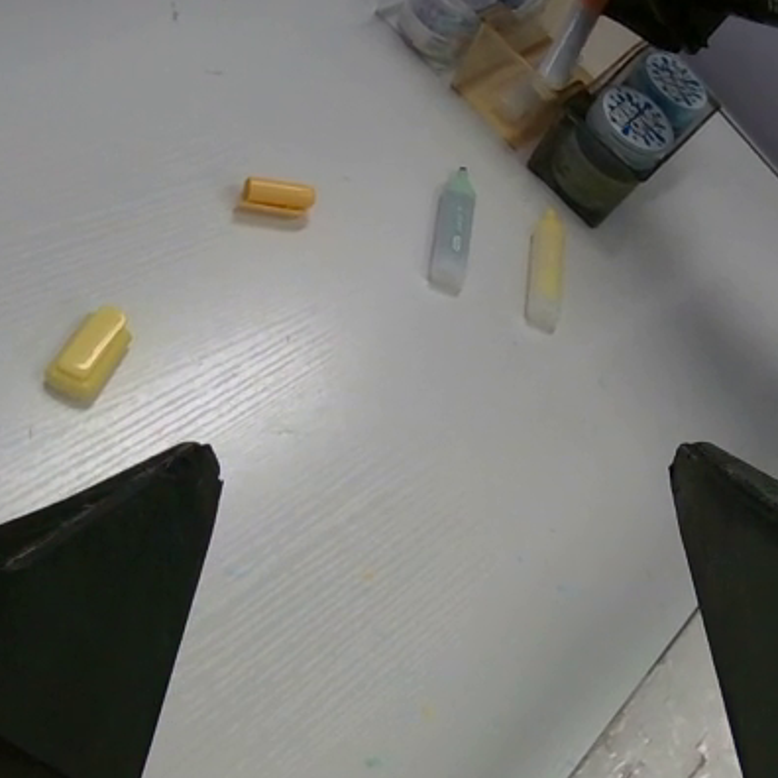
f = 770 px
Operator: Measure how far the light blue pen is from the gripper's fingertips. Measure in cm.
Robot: 37.4
